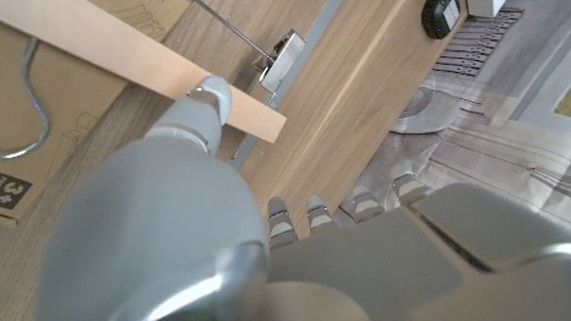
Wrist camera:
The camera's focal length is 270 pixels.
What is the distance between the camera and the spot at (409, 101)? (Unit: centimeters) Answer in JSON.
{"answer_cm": 51.7}
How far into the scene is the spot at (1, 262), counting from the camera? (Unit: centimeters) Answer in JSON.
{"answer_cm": 25.1}
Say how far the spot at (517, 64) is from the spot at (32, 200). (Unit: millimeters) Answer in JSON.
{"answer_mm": 599}
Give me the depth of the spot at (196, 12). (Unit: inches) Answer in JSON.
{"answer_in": 9.8}
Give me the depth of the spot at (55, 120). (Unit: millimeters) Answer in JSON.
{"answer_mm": 172}
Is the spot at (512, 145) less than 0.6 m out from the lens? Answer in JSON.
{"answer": true}
